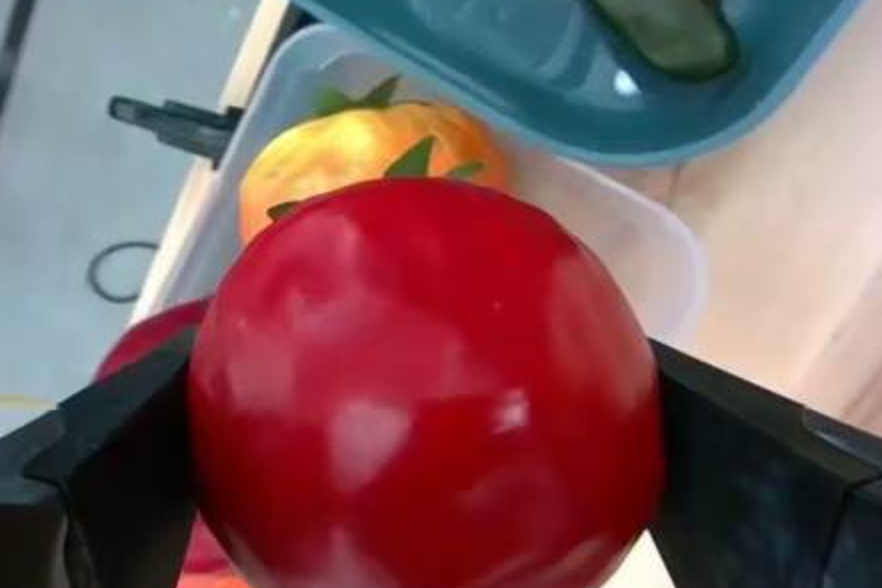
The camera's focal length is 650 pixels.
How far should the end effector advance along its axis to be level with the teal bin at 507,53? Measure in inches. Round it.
5
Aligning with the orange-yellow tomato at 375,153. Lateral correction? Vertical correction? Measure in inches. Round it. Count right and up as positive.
0, 1
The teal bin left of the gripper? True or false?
false
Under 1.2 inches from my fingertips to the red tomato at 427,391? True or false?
false
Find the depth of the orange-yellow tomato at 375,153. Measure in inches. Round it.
6
